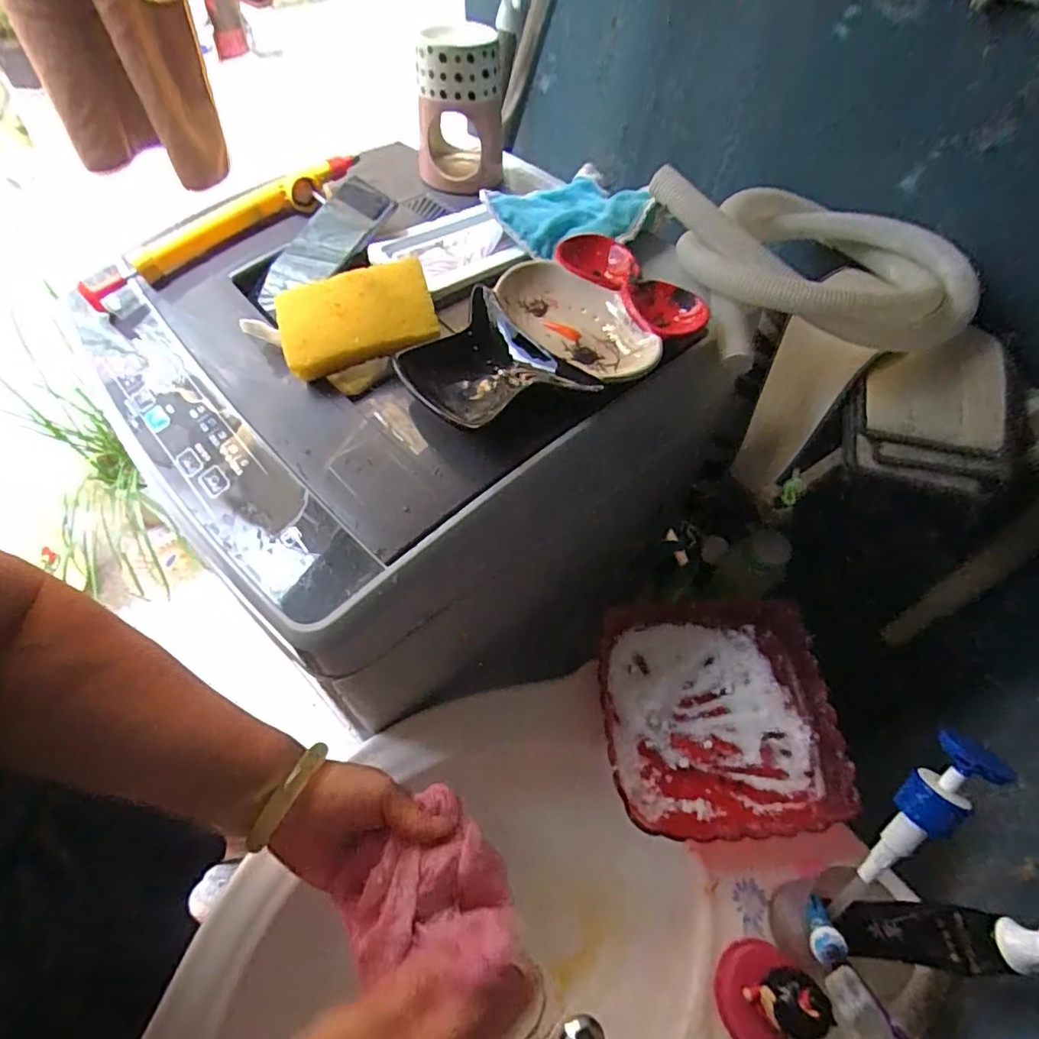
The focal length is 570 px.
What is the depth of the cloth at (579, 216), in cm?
58.4
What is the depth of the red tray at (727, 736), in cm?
51.1
